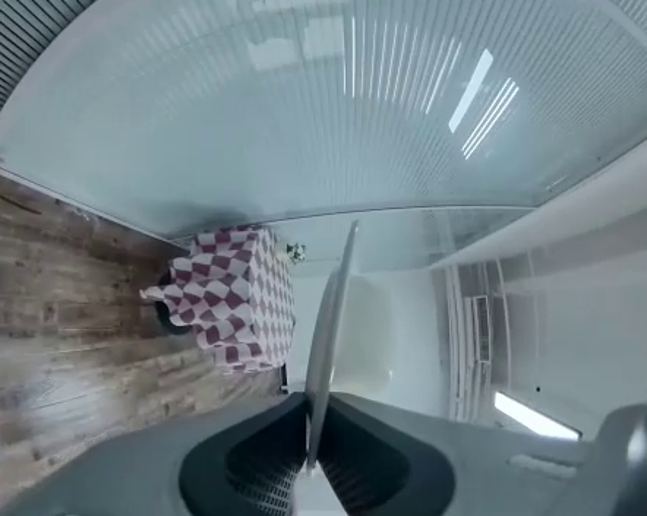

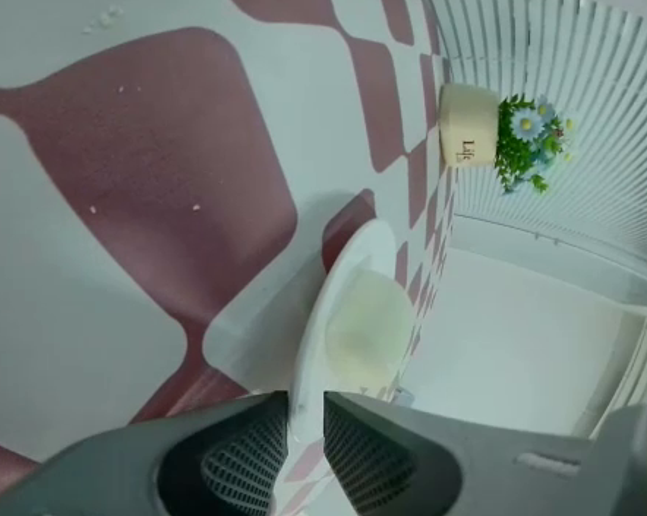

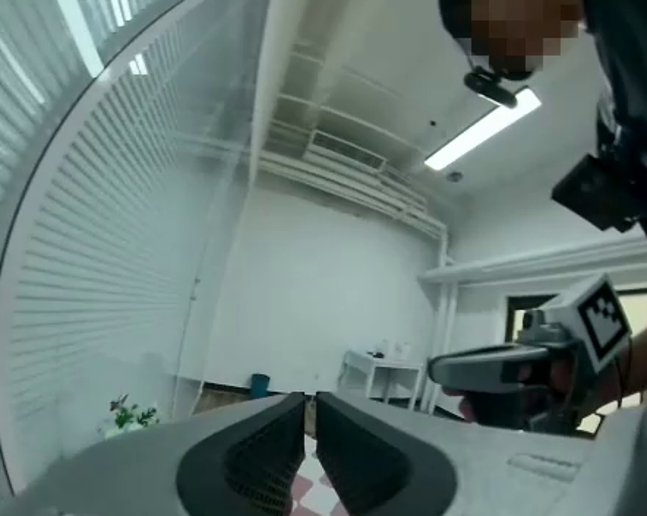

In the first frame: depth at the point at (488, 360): 2.4 metres
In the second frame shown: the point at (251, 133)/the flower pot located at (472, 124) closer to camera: the point at (251, 133)
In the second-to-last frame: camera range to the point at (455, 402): 2.0 metres
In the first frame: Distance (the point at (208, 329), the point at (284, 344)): 0.5 metres
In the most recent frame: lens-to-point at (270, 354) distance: 2.5 metres
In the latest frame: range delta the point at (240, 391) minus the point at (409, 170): -0.6 metres
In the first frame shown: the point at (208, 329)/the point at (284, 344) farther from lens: the point at (284, 344)
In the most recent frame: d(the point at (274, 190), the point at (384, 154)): 1.6 metres
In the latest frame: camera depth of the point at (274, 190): 2.9 metres
